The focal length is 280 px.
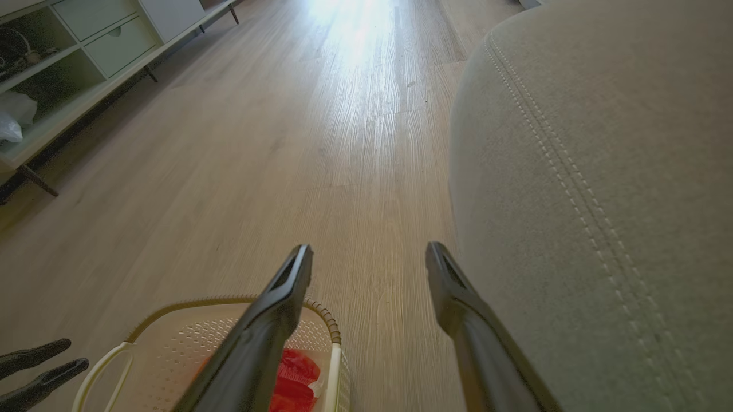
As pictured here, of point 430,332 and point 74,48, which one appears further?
point 74,48

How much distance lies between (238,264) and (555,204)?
22.89 inches

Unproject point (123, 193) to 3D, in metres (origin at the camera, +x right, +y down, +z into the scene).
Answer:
(-0.765, -0.042, 0.882)

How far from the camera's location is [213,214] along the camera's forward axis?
71.3 cm

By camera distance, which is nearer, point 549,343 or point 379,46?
point 549,343

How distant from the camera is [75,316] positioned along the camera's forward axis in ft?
1.955

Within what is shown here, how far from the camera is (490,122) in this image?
0.269m

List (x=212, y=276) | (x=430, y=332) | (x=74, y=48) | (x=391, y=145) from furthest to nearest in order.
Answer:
1. (x=74, y=48)
2. (x=391, y=145)
3. (x=212, y=276)
4. (x=430, y=332)

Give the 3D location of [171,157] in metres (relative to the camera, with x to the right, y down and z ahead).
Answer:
(-0.661, -0.166, 0.960)

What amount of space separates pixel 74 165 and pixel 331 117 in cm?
108.9

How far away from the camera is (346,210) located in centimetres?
63.3

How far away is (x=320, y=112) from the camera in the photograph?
3.111 feet

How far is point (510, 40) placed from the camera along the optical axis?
265mm

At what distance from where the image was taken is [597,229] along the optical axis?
14.0cm

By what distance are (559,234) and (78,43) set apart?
1.612m

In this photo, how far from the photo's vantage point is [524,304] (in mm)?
197

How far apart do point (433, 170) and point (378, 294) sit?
0.325m
